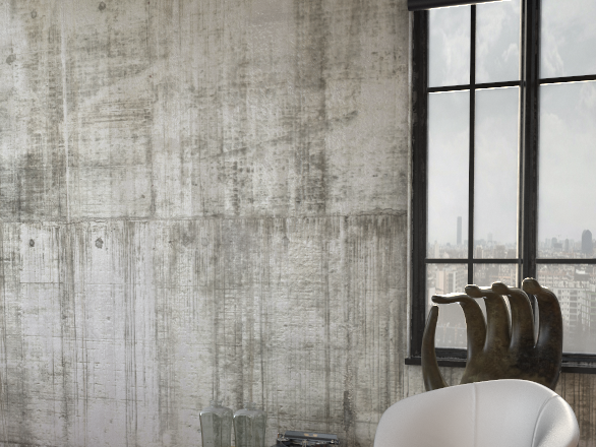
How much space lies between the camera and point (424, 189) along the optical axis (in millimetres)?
5576

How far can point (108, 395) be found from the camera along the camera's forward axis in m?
6.36

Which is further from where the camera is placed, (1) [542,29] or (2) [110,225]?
(2) [110,225]

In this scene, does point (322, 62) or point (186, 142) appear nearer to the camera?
point (322, 62)

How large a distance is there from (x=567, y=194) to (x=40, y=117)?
148 inches

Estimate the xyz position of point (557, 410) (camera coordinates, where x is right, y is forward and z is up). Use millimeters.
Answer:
(1099, 3764, -792)

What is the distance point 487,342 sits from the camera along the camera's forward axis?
4.87 m

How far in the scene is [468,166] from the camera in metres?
5.49

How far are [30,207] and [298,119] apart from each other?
2.22m

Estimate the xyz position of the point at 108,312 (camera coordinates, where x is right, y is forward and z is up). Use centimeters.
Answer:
(-135, 637, -63)

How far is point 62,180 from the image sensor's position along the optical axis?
6557mm

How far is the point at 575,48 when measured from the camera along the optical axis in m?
5.26

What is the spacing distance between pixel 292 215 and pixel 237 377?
3.75 feet

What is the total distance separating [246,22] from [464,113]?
155 centimetres

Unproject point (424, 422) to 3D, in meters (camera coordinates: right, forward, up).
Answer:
(0.60, 4.18, -0.93)

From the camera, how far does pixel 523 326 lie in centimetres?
476

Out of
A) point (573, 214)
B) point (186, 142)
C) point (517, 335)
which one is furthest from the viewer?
point (186, 142)

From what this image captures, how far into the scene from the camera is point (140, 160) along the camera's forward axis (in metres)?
6.29

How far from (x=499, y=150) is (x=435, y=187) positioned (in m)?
0.44

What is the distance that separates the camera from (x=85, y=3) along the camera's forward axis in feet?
21.4

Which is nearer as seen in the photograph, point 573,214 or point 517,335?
point 517,335

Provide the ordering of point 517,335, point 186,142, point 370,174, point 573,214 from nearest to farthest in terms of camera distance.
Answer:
point 517,335 < point 573,214 < point 370,174 < point 186,142

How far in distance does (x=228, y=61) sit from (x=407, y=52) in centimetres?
122
